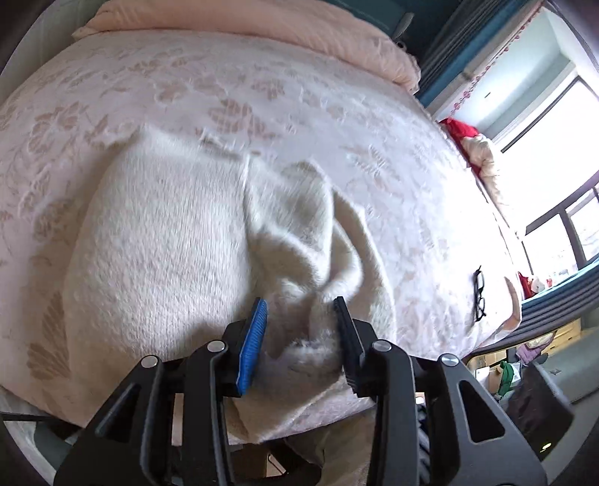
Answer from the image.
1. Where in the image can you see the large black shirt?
no large black shirt visible
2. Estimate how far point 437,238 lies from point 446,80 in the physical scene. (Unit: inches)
69.7 inches
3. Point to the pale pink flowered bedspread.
374,111
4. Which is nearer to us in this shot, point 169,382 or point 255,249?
point 169,382
